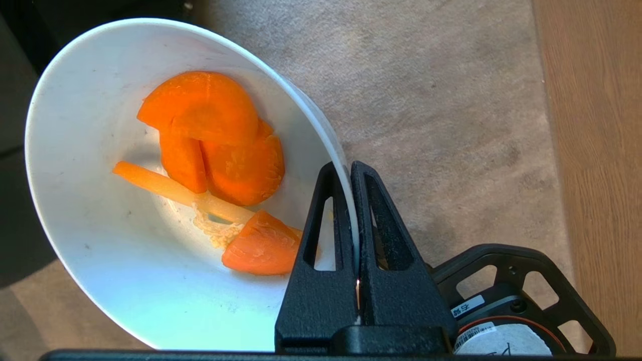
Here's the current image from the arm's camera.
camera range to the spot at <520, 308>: 9.0 inches.
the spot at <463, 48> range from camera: 26.7 inches.
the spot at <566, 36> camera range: 26.1 inches.
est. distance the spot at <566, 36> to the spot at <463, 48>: 8.2 inches.
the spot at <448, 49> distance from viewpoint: 26.8 inches.
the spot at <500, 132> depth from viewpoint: 28.6 inches.
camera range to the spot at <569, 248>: 31.8 inches.
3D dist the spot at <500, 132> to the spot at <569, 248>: 14.4 inches.
